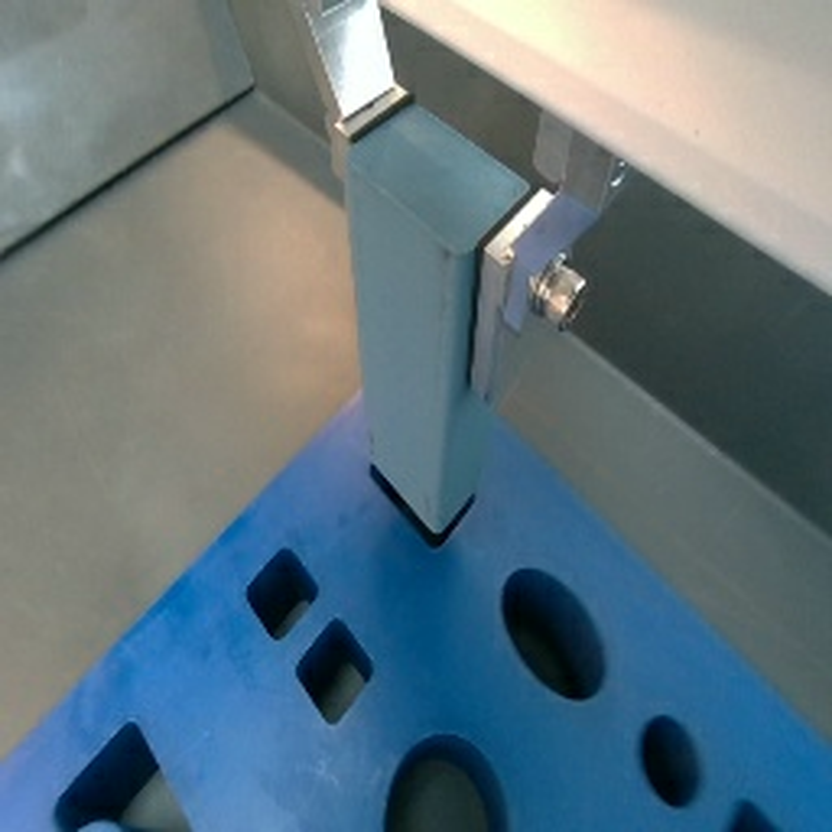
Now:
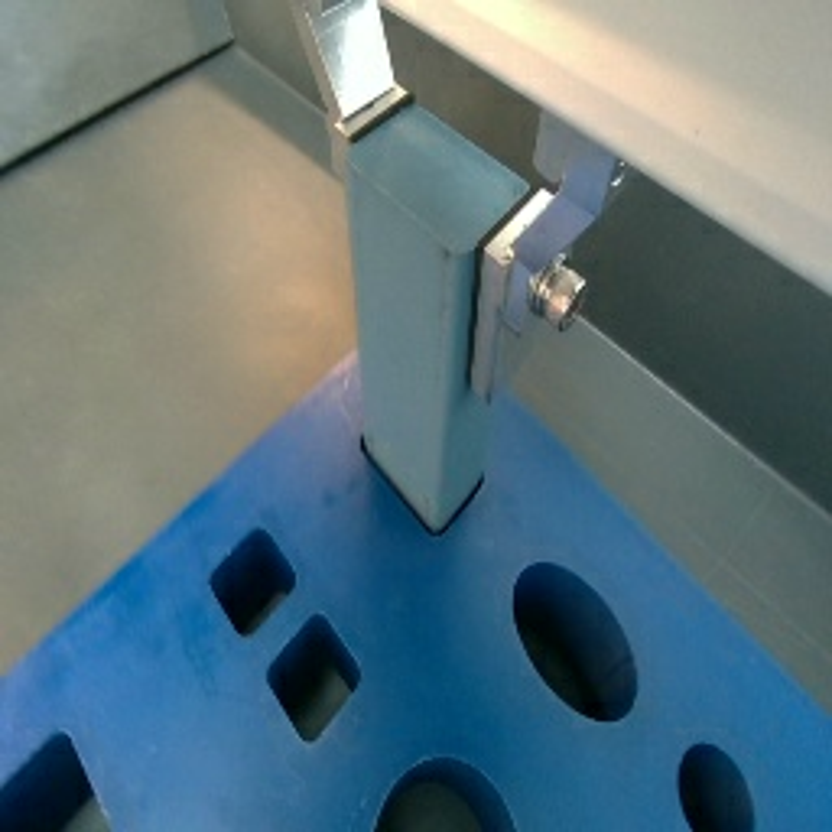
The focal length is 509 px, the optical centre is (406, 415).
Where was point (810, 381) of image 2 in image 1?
[778, 391]
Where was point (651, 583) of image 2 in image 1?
[622, 583]
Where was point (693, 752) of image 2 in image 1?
[654, 723]
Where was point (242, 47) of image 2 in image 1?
[262, 91]
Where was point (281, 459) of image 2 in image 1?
[303, 487]
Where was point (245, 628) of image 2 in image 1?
[277, 633]
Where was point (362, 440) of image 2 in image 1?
[372, 467]
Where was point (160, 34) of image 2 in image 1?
[183, 87]
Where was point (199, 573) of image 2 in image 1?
[237, 588]
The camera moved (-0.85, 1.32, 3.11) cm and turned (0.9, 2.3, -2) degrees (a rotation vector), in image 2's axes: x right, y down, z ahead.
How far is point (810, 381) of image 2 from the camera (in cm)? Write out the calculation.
Match in image 1: (778, 391)
Lens distortion: small
With the camera's turn undone = (778, 391) rotated by (-0.9, -2.3, 2) degrees = (748, 412)
Parallax in x = 748 - 810 = -62 px
Pixels from centre = 748 - 406 = 342 px
Depth = (focal length · move right - pixels from centre · move ahead) / parallax = (509 · (-0.85) - 342 · 3.11) / (-62) = (-432.65 - 1063.62) / (-62) = -1496.27 / (-62) = 24.1 cm
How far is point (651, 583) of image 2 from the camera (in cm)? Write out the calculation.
Match in image 1: (622, 583)
Lens distortion: small, but non-square pixels can throw off triangulation
Depth by eye ≈ 17.9 cm
